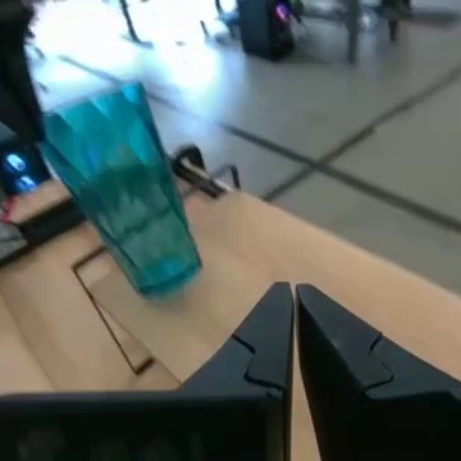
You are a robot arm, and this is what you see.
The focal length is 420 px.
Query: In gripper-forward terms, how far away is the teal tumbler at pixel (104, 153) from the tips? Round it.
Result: 20 cm
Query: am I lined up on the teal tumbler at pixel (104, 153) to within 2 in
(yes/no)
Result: No
